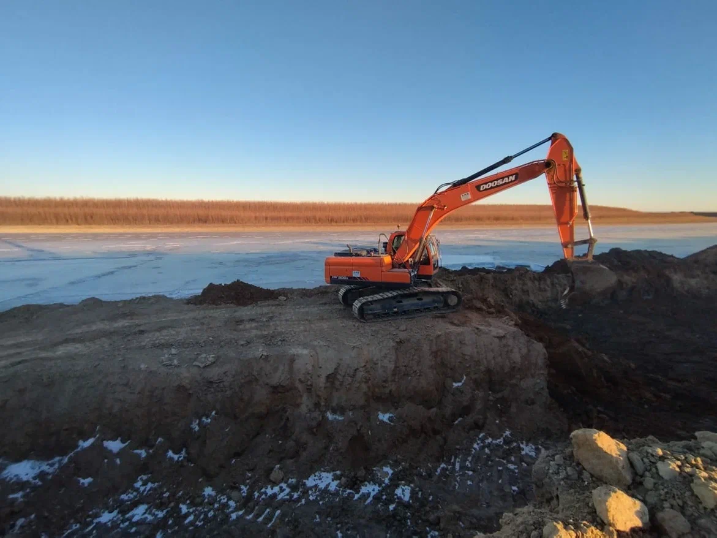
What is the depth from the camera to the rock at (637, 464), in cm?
330.3
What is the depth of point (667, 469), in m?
3.162
